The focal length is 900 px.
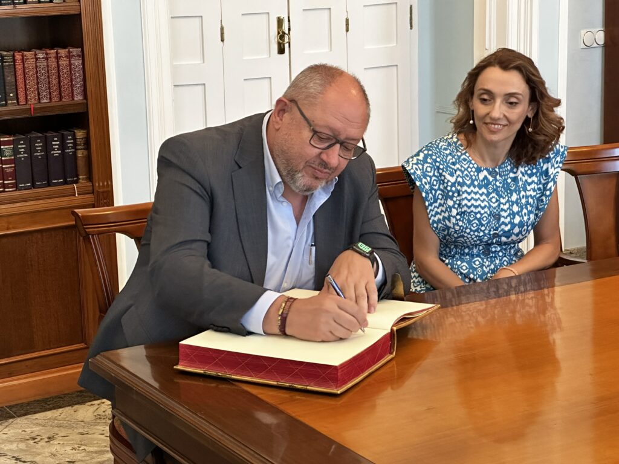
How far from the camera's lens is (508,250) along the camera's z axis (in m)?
2.77

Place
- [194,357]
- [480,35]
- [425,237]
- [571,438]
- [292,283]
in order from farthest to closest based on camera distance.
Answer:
[480,35] → [425,237] → [292,283] → [194,357] → [571,438]

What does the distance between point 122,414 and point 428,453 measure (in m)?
0.60

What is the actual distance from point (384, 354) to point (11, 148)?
2.41m

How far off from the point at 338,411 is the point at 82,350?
2530mm

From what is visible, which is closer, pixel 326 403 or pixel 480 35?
pixel 326 403

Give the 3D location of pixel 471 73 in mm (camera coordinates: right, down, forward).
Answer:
(499, -488, 2758)

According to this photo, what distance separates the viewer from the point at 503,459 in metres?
1.22

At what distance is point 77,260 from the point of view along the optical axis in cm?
362

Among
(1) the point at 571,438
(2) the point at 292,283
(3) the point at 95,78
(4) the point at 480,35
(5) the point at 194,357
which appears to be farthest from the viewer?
(4) the point at 480,35

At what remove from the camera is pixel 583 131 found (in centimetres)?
505

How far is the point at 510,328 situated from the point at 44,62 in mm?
2426

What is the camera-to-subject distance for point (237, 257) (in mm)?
1919

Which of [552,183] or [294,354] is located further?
[552,183]

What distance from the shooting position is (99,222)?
2.11 m

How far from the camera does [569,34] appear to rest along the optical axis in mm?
4855

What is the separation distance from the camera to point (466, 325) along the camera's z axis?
1771 millimetres

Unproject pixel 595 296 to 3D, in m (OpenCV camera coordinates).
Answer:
(0.62, 0.14, 1.95)

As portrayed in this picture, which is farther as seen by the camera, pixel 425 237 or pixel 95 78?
pixel 95 78

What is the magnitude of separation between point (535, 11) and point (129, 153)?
2.19m

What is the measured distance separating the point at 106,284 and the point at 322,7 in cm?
285

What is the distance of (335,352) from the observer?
1491 mm

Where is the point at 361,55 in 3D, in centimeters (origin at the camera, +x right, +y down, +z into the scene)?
(28, -94, 479)
